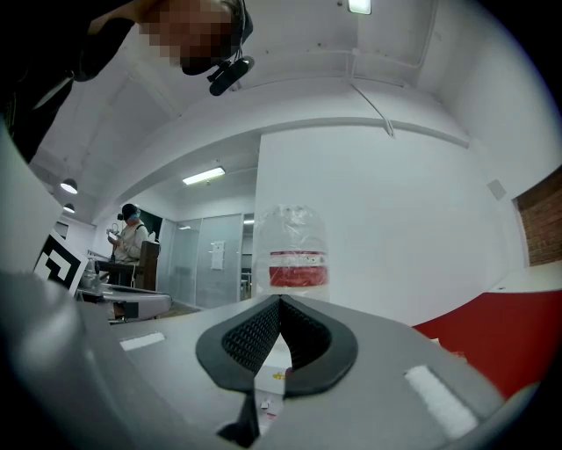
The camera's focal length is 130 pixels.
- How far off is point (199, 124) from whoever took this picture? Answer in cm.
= 117.5
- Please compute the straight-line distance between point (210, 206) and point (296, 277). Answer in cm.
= 355.9
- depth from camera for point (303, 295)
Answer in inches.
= 13.0
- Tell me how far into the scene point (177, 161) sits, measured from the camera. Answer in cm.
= 112.0
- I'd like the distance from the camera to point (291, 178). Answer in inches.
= 30.1
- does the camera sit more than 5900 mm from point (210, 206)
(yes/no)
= No
